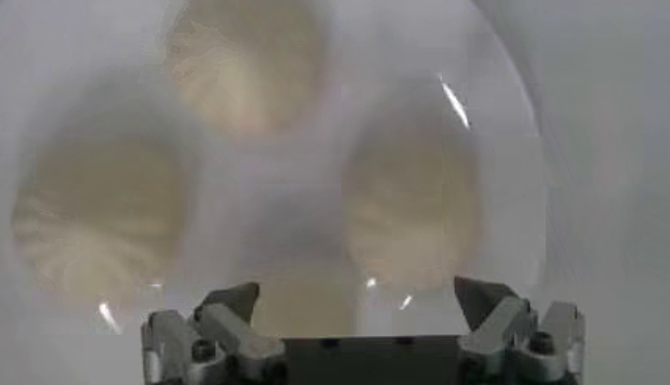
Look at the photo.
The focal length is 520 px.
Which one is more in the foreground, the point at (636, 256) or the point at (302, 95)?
point at (302, 95)
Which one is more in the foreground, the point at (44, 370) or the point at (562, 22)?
point at (44, 370)
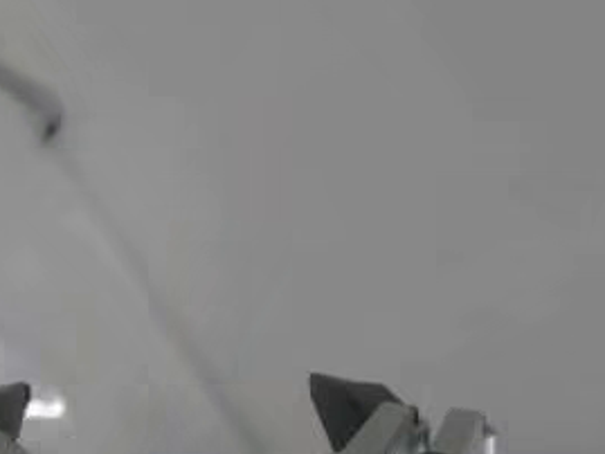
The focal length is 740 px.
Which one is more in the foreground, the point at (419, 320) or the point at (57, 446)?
point at (57, 446)
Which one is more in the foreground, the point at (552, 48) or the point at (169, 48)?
point at (552, 48)
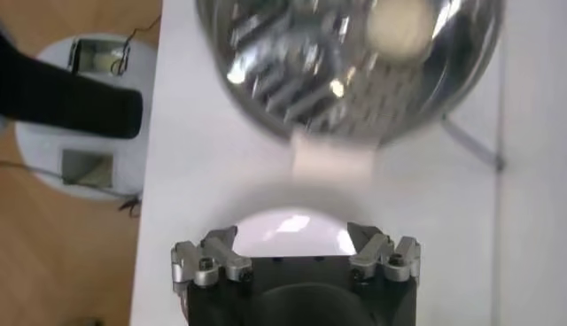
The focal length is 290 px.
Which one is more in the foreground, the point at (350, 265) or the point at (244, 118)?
point at (350, 265)
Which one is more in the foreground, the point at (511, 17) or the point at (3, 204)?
point at (511, 17)
